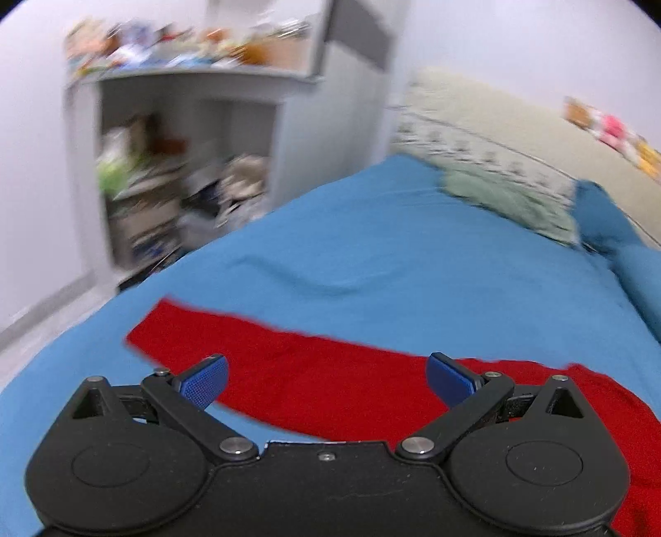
<question>How far does the camera sit from the spot at pixel (196, 347)?
(A) 0.14 m (B) 0.29 m</question>
<answer>(B)</answer>
<question>What depth does the camera see the spot at pixel (482, 328) at?
(A) 0.73 m (B) 0.43 m</question>
<answer>(B)</answer>
<question>Depth estimate for the spot at pixel (316, 45), please.
(A) 0.38 m (B) 0.83 m</question>
<answer>(B)</answer>
<question>The spot at pixel (331, 29) or the spot at pixel (502, 217), which one's closer?
(A) the spot at pixel (502, 217) (B) the spot at pixel (331, 29)</question>
<answer>(B)</answer>
<question>I'd like to know which is nearer the camera: the spot at pixel (156, 500) or the spot at pixel (357, 103).
(A) the spot at pixel (156, 500) (B) the spot at pixel (357, 103)</question>
<answer>(A)</answer>
